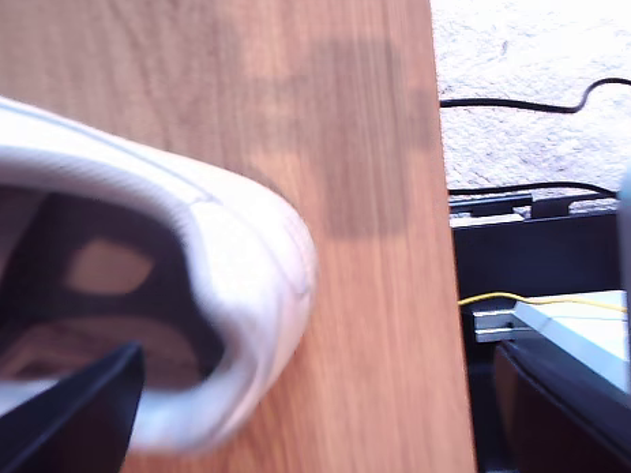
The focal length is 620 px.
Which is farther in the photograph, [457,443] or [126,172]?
[457,443]

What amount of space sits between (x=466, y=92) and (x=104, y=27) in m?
0.975

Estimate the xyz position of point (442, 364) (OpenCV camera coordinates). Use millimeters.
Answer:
(49, 49, 241)

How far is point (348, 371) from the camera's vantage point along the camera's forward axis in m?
0.241

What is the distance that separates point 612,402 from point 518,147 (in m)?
1.087

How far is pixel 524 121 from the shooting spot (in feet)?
3.681

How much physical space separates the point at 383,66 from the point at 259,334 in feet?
0.408

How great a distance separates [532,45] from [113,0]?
1.027 m

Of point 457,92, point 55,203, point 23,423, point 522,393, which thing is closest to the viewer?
point 23,423

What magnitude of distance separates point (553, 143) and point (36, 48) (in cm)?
104.8

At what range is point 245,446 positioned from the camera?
0.799ft

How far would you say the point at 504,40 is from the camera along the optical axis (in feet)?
3.639

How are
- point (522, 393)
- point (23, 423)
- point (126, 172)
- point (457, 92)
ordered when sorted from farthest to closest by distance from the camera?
point (457, 92) > point (126, 172) > point (522, 393) > point (23, 423)

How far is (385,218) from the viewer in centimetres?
23.4

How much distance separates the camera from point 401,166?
23.2cm

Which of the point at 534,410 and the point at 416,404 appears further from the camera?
the point at 416,404

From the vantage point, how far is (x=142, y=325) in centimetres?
22.6

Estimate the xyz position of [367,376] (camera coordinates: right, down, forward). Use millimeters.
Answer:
(20, 54, 241)

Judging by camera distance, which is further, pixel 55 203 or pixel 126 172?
pixel 55 203

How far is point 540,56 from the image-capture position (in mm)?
1111

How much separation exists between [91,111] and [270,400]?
12.9cm

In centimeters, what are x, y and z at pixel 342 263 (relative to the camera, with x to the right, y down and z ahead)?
(1.0, 1.0, 23.6)

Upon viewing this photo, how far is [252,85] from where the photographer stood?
0.230 m
